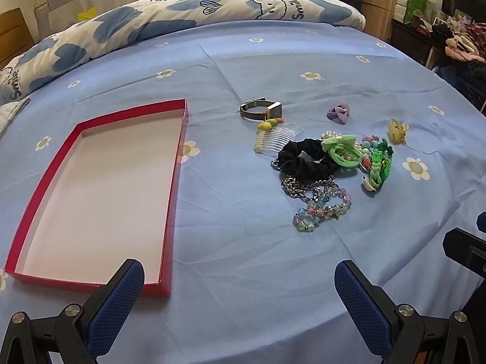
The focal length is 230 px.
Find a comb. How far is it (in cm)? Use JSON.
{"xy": [276, 136], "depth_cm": 29.9}
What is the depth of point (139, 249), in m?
0.198
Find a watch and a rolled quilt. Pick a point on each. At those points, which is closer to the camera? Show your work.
Watch: pixel (260, 111), depth: about 34.4 cm
Rolled quilt: pixel (175, 16), depth: about 65.0 cm
Depths: 34.4 < 65.0
Answer: watch
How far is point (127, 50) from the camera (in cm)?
63.9
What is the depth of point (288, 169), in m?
0.242
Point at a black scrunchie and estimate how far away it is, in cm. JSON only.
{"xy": [300, 162], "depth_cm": 23.6}
